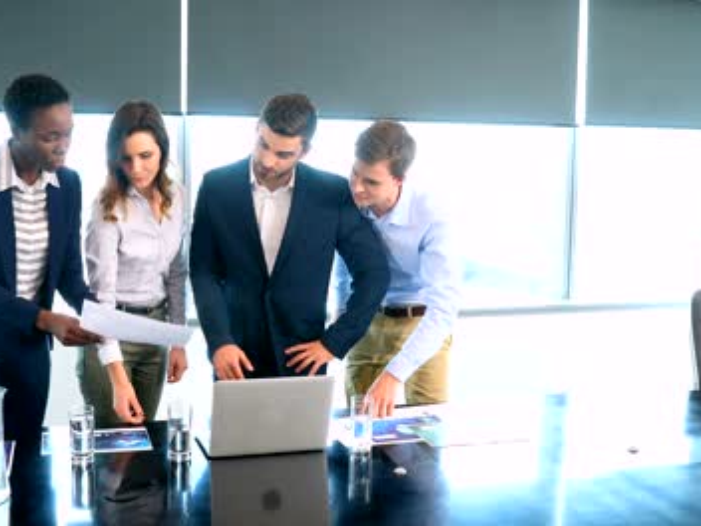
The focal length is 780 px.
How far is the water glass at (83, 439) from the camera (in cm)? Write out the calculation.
Opposite edges: (82, 405), (82, 465)
Physical span ≈ 13.1 cm
Span in the image = 465 - 405 = 60 px
Distance from the camera = focal length * physical span / span in the image = 780 * 13.1 / 60 = 170.3 cm
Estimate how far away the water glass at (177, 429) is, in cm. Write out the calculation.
Opposite edges: (179, 397), (178, 462)
Physical span ≈ 14.4 cm
Span in the image = sqrt((179 - 178)^2 + (462 - 397)^2) = 65 px
Distance from the camera = focal length * physical span / span in the image = 780 * 14.4 / 65 = 172.8 cm
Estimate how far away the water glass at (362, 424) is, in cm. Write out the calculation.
Opposite edges: (361, 395), (361, 454)
Physical span ≈ 13.6 cm
Span in the image = 454 - 395 = 59 px
Distance from the camera = focal length * physical span / span in the image = 780 * 13.6 / 59 = 179.8 cm
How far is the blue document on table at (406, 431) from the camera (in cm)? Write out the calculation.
Opposite edges: (372, 429), (440, 422)
Physical span ≈ 17.5 cm
Span in the image = sqrt((440 - 372)^2 + (429 - 422)^2) = 68 px
Distance from the camera = focal length * physical span / span in the image = 780 * 17.5 / 68 = 200.7 cm
